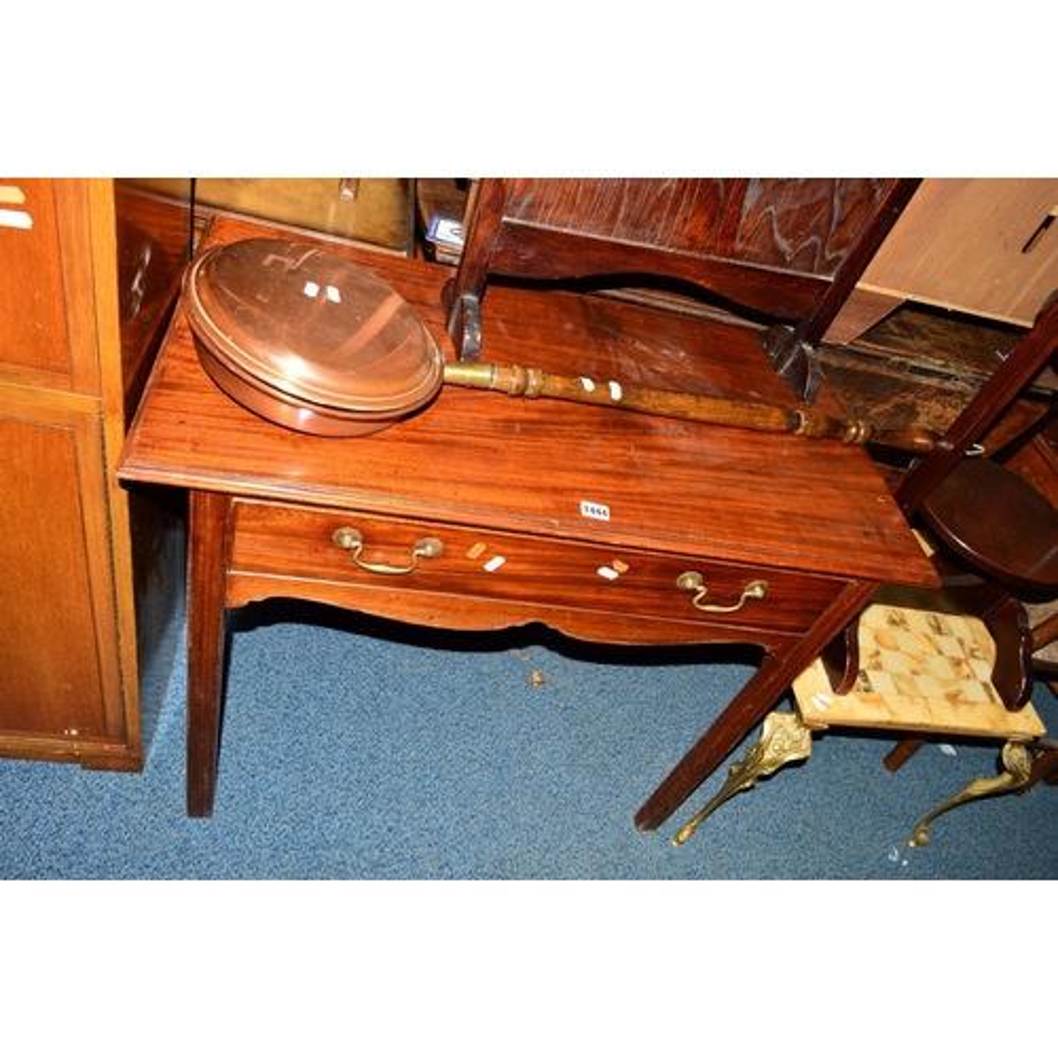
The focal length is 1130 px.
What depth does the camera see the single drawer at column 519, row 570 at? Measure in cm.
138.5 cm
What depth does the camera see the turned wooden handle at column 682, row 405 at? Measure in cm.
147.9 cm
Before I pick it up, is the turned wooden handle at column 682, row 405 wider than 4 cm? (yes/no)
no
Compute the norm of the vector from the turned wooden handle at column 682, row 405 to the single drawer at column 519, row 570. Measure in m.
0.316 m
